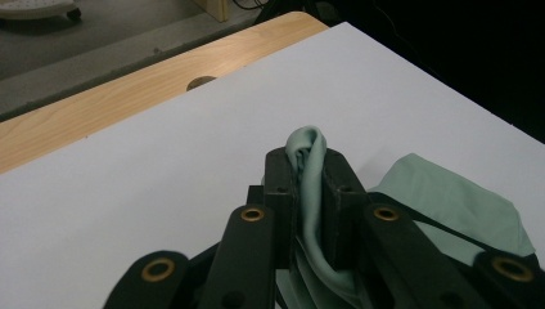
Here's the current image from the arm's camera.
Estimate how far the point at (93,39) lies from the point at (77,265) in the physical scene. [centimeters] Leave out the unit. 150.4
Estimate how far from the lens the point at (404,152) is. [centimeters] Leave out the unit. 30.0
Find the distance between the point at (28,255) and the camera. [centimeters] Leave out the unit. 21.6
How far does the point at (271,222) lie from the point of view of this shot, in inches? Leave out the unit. 2.8
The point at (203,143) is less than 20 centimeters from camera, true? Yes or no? No
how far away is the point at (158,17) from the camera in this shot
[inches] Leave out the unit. 59.4
